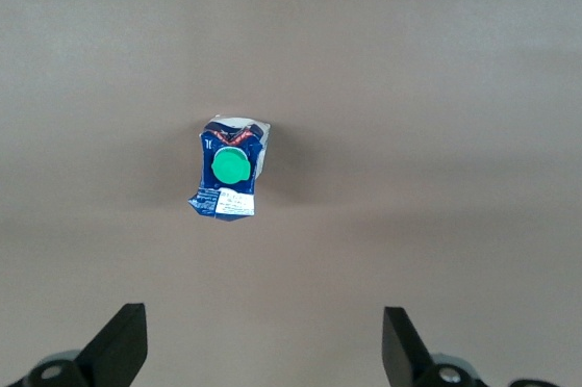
**Question:** Should the arm shift up or down, in the image from its camera, to be aimed at the green cap near 231,168? Answer in a sentence.
**Answer:** Shift up.

**Question:** Determine the left-right offset of the green cap near 231,168 from the fingertips. Tell me briefly.
**Answer:** 4.5 centimeters left, more or less.

**Question:** How far in front of the end effector tip, along its axis, is the green cap near 231,168? Tell me briefly.
**Answer:** Still 20.8 centimeters.

